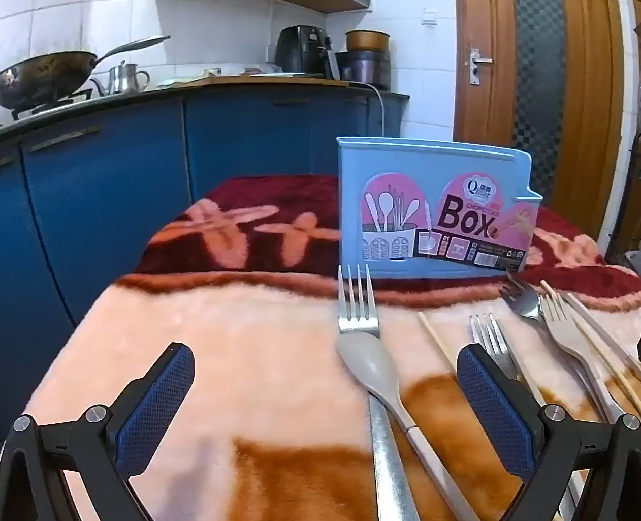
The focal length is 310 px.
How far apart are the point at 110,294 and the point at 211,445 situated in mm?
172

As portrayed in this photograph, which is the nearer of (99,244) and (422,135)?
(99,244)

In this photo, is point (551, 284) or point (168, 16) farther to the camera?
point (168, 16)

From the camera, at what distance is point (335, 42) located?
1528 millimetres

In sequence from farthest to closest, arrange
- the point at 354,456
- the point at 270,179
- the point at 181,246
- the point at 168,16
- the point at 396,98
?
the point at 396,98 > the point at 168,16 > the point at 270,179 > the point at 181,246 > the point at 354,456

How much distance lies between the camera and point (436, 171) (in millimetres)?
217

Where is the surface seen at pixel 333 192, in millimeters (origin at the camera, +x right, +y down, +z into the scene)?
(19, -101, 458)

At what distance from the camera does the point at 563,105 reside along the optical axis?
969mm

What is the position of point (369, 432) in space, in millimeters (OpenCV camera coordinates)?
(23, 83, 135)

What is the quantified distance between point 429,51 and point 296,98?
925 millimetres

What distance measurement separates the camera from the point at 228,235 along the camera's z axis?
12.91 inches

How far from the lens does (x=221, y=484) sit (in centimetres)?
10.8

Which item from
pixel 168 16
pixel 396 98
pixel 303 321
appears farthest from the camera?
pixel 396 98

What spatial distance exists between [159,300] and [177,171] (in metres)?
0.53

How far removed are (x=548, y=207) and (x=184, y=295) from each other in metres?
1.58

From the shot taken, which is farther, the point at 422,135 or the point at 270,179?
the point at 422,135

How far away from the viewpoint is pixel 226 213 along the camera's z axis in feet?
1.26

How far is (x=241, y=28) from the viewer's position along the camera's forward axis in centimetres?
110.1

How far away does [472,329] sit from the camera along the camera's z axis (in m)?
0.19

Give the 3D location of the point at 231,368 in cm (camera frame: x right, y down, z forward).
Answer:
(-5.2, 6.3, 17.0)

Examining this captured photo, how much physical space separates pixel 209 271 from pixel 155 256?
7.2 cm

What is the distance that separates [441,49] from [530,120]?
56.7cm

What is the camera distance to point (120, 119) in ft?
1.61
